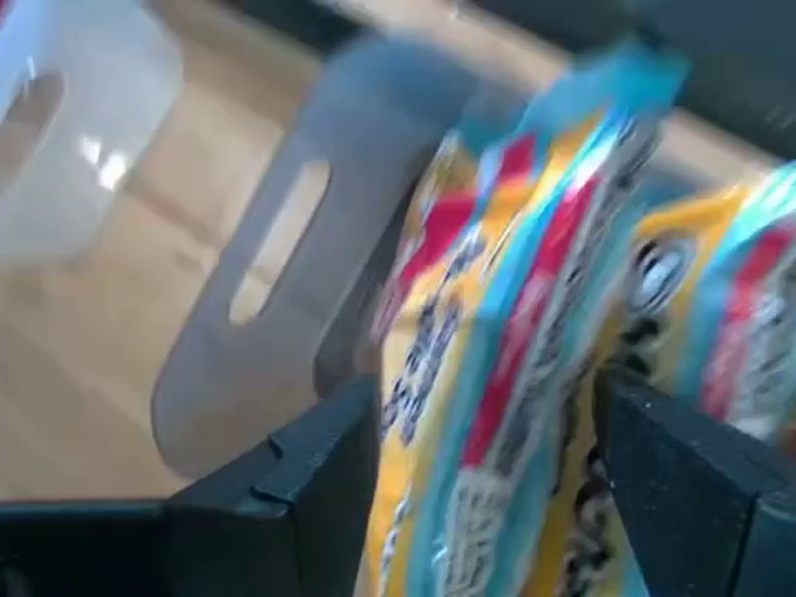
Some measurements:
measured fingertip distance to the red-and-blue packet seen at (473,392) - 0.5 cm
